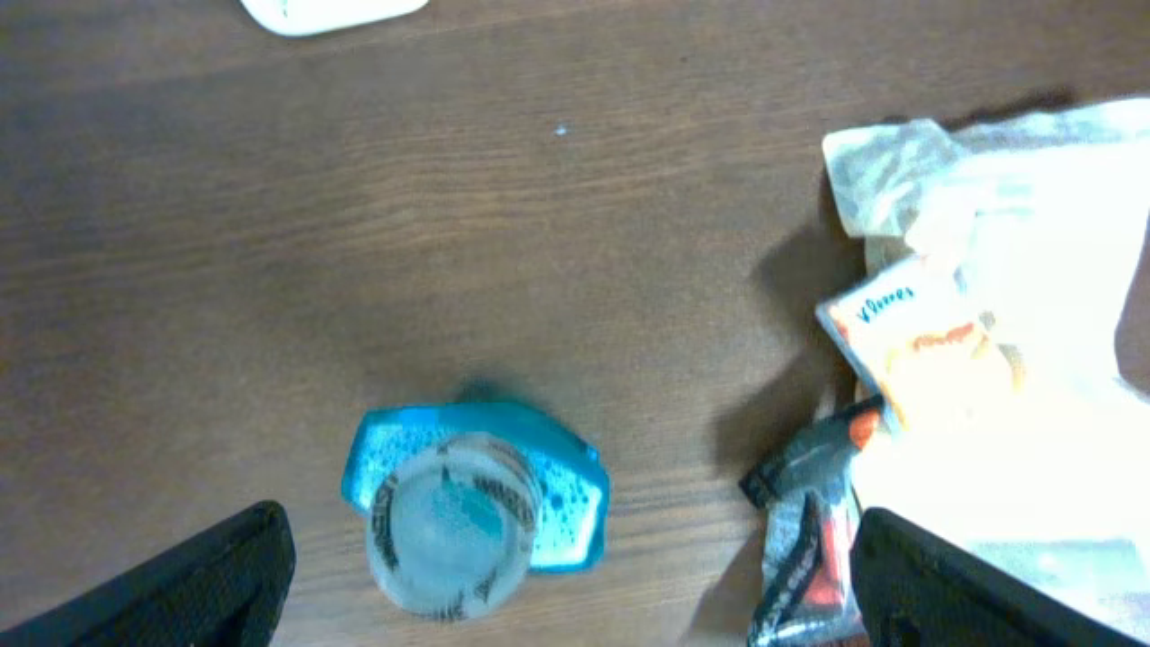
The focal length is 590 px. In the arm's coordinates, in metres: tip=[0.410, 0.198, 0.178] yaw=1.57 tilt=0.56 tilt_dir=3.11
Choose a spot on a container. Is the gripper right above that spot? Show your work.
Container: pixel (471, 507)
Going straight down, the gripper lands at: (566, 488)
Offset right in the image ≈ -0.017 m
Offset up in the image ≈ 0.003 m
Image right, in the arm's axes = (cos(yaw), sin(yaw)) = (cos(1.57), sin(1.57)) = (0.001, 1.000)
Image up, in the arm's axes = (-sin(yaw), cos(yaw)) = (-1.000, 0.001)
Move = offset right × image right + offset up × image up = -0.017 × (0.001, 1.000) + 0.003 × (-1.000, 0.001) = (-0.003, -0.017) m
New position = tip + move = (0.410, 0.198) + (-0.003, -0.017) = (0.407, 0.181) m
Distance to move = √((-0.003)² + (-0.017)²) = 0.017 m
Lined up (within 0.02 m)? 0.017 < 0.02, so yes
